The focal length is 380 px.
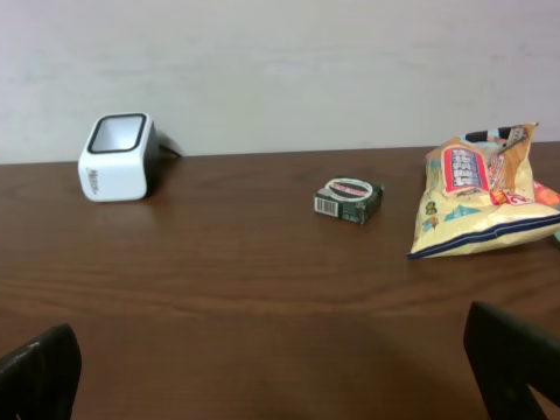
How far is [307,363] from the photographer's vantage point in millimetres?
283

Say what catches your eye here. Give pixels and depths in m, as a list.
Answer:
- yellow-and-red snack bag [480,191]: 0.384 m
- small dark green round pack [349,200]: 0.437 m

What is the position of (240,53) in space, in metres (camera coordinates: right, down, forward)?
(-0.057, -0.229, 0.546)

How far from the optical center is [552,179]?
50.3cm

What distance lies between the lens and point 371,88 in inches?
22.36

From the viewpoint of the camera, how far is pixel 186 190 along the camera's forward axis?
523 mm

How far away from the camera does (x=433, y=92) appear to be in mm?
569

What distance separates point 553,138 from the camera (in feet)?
1.969

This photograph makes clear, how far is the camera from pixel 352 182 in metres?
0.465

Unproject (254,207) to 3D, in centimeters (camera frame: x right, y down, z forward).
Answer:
(-3.2, -0.4, 47.8)

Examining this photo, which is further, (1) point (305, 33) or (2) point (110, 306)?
(1) point (305, 33)

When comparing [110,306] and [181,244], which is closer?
[110,306]

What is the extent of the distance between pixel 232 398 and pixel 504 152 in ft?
1.271

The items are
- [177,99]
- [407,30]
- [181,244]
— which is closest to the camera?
[181,244]

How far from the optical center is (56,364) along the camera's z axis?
0.078 metres

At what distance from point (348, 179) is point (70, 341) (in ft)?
1.368

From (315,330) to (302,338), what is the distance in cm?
1.3

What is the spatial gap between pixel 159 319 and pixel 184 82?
38.1 cm
